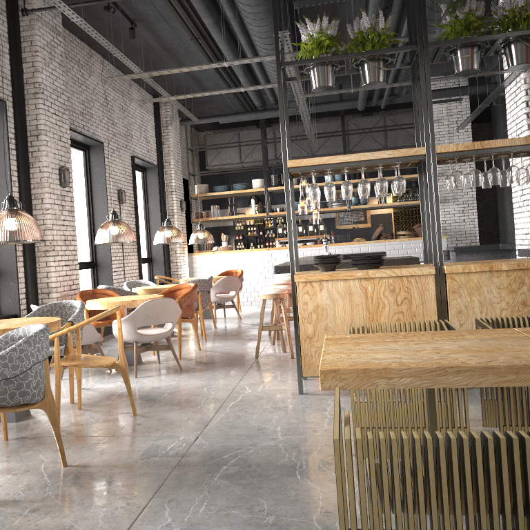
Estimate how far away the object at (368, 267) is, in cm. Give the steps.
Edge pixels: (352, 266), (380, 267)
True size ≈ 24.5 cm
Size in pixels = √((380 - 352)² + (267 - 266)²) = 28 px
Focal length ≈ 610 px
Distance from the camera = focal length · true size / size in pixels = 610 · 24.5 / 28 = 533.8 cm
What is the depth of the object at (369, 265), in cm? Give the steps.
Edge pixels: (351, 264), (383, 264)
True size ≈ 27.9 cm
Size in pixels = 383 - 351 = 32 px
Distance from the camera = focal length · true size / size in pixels = 610 · 27.9 / 32 = 531.8 cm
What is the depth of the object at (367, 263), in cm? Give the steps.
Edge pixels: (351, 263), (383, 263)
True size ≈ 28.7 cm
Size in pixels = 383 - 351 = 32 px
Distance from the camera = focal length · true size / size in pixels = 610 · 28.7 / 32 = 547.1 cm
